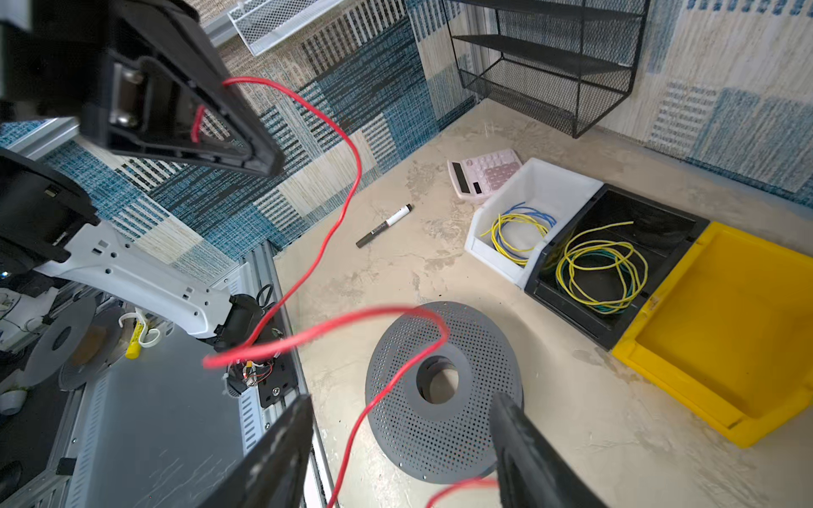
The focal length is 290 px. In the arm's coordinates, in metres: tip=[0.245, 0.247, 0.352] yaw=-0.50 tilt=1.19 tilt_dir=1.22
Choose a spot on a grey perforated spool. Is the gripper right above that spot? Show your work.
Grey perforated spool: pixel (443, 386)
Spot straight below the gripper: (494, 479)
Gap right in the picture ≈ -0.051 m
Gap up in the picture ≈ 0.103 m
Picture right, in the arm's axes = (cos(yaw), sin(yaw)) = (cos(-0.50), sin(-0.50)) = (0.878, -0.479)
Picture up, in the arm's axes = (-sin(yaw), cos(yaw)) = (0.479, 0.878)
Move = gap right * picture right + gap up * picture up = -0.051 * (0.878, -0.479) + 0.103 * (0.479, 0.878) = (0.005, 0.115) m
Target = tip + move = (0.245, 0.247) + (0.005, 0.115) = (0.250, 0.362) m
Distance to move = sqrt(0.005^2 + 0.115^2) = 0.115 m
Lined up (within 0.02 m)? 0.115 >= 0.02, so no
